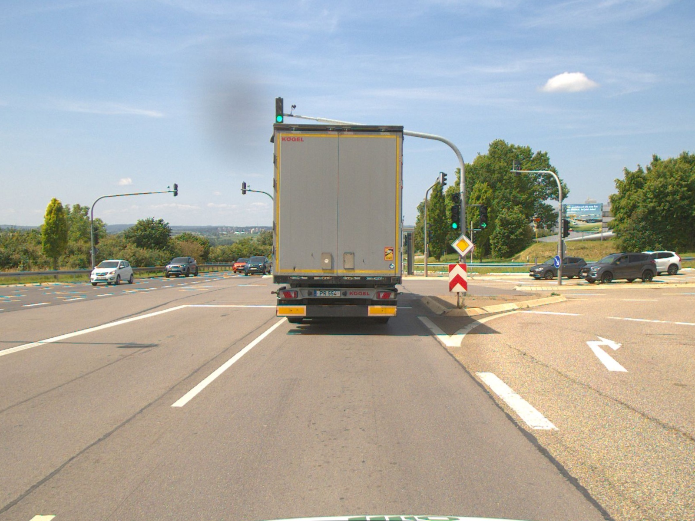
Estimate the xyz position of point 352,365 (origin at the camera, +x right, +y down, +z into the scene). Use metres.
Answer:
(0.08, 1.42, 9.99)

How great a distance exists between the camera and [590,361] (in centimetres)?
1060

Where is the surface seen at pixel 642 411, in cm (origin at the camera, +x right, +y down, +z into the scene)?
(304, 149, 716)

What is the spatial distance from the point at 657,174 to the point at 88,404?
67.8 meters

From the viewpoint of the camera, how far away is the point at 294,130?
13.4 m

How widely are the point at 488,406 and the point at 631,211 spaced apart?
68.6m

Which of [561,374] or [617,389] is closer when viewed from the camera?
[617,389]

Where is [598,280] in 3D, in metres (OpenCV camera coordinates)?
(12.53, 0.93, 34.66)

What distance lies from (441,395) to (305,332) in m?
6.54

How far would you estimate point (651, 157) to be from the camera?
7153 centimetres

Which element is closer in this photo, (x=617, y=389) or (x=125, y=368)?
(x=617, y=389)

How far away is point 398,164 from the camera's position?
519 inches

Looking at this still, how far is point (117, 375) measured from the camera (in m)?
9.02

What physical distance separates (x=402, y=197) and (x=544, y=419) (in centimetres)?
733

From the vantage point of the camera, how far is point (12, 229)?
204 ft

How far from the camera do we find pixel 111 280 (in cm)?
4330

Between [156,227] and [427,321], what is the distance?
62348mm

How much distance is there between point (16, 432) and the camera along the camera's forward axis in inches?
240

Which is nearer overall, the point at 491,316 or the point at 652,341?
the point at 652,341

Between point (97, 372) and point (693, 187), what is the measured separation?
221 ft

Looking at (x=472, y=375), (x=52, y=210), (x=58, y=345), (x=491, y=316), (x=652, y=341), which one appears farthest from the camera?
(x=52, y=210)

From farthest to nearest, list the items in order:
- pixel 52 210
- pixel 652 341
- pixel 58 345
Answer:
pixel 52 210 > pixel 652 341 > pixel 58 345

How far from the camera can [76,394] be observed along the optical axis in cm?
777
